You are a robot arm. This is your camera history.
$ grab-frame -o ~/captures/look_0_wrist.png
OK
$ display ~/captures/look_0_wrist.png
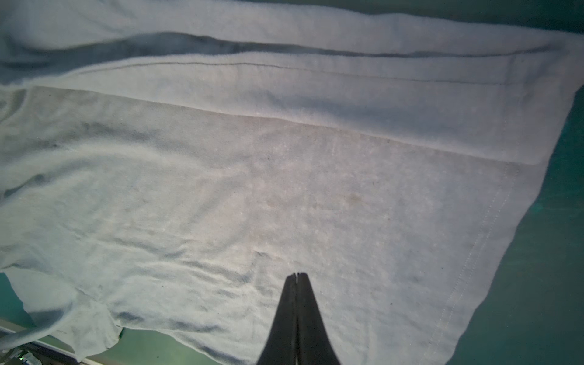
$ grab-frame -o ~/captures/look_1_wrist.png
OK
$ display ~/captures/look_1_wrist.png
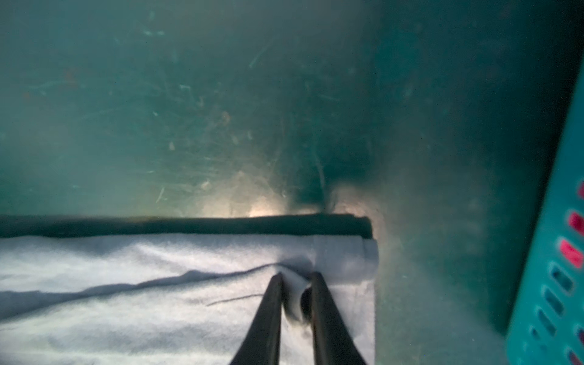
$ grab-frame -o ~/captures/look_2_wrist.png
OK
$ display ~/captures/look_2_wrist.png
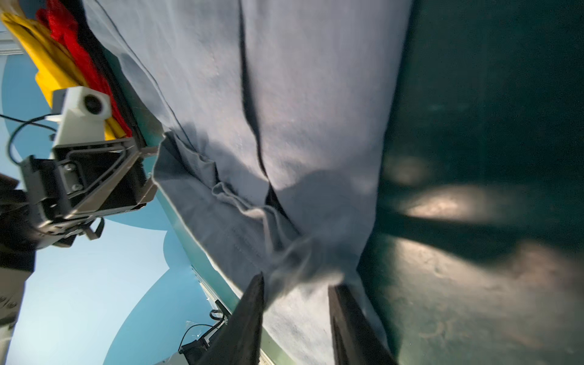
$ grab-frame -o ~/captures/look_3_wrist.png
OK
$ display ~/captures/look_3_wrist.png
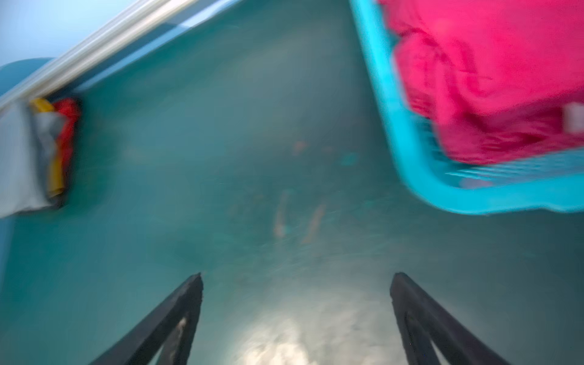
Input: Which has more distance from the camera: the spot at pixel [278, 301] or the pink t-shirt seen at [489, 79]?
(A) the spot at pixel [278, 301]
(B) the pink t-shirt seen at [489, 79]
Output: A
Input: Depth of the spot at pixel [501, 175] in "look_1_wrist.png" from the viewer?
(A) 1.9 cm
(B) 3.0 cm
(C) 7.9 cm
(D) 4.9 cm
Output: C
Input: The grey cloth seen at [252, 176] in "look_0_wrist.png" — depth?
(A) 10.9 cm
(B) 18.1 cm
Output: B
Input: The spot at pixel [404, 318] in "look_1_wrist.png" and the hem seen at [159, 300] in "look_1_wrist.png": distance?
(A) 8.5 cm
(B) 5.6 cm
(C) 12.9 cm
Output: C
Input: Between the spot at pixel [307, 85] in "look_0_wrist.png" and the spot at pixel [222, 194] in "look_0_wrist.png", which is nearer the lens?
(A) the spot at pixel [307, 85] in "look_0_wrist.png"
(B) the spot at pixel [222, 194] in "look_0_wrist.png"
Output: A
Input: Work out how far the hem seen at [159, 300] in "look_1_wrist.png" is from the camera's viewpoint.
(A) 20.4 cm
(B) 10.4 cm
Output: B
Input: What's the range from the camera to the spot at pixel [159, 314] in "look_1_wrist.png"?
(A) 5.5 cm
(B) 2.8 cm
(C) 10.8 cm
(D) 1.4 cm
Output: C
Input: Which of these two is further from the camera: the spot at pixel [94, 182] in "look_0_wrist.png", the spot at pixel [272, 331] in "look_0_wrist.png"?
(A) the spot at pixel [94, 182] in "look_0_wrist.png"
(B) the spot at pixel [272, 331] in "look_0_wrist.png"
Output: A
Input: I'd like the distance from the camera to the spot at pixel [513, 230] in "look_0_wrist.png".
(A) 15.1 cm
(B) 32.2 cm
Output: A
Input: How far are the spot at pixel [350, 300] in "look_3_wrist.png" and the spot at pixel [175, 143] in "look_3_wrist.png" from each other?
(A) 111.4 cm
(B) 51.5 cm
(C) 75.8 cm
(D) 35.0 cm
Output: D
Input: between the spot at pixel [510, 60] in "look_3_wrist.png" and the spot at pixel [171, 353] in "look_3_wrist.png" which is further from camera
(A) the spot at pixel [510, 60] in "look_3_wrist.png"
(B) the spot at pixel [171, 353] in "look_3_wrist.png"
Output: A
